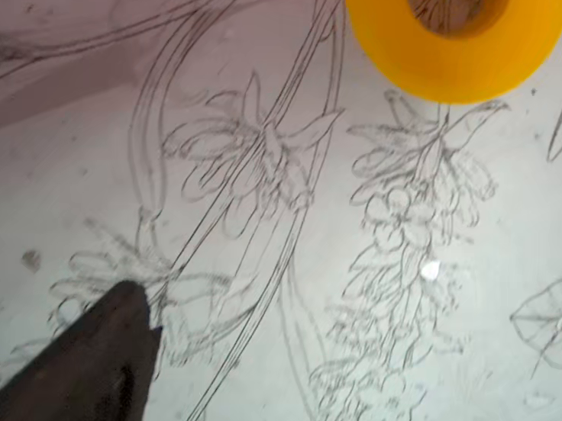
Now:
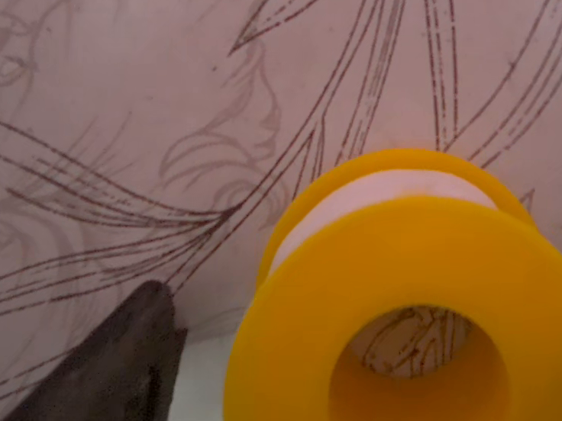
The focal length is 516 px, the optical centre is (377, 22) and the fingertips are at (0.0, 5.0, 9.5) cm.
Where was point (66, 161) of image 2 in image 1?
out of view
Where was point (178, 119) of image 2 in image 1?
out of view
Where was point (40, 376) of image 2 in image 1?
[180, 13]
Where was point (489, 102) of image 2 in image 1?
out of view
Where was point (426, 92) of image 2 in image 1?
out of view
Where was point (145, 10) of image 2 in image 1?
out of view
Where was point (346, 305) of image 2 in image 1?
out of view
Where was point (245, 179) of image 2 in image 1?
out of view
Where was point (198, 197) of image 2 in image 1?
out of view
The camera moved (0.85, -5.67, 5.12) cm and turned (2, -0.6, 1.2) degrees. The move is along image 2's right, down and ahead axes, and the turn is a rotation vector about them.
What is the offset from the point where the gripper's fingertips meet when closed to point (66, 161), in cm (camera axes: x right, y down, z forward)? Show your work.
Same point in image 1: out of view, so can't triangulate
Depth by eye ≈ 9.2 cm
Right of the camera ≈ -5.5 cm
Down from the camera ≈ 2.3 cm
From the fingertips = (right, down, depth) − fingertips = (-5.5, 2.3, 9.2) − (0.0, 5.0, 9.5) = (-5.5, -2.7, -0.3) cm
Would the fingertips close on that exact spot? no
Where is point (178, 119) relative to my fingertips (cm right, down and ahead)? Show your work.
Same point in image 1: out of view, so can't triangulate
Depth by eye ≈ 9.3 cm
Right of the camera = (x − centre x) × depth ÷ focal length = (178 − 377) × 9.3 ÷ 516 = -3.6 cm
Down from the camera = (y − centre y) × depth ÷ focal length = (119 − 22) × 9.3 ÷ 516 = 1.7 cm
From the fingertips = (right, down, depth) − fingertips = (-3.6, 1.7, 9.3) − (0.0, 5.0, 9.5) = (-3.6, -3.3, -0.2) cm
Would the fingertips close on that exact spot? no
